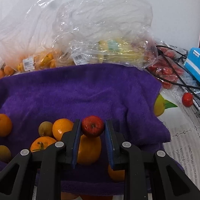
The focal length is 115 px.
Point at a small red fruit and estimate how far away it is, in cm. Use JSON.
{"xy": [93, 126], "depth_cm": 10.9}
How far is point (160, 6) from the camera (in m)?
0.248
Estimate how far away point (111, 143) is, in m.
0.081
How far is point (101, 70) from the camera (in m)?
0.218
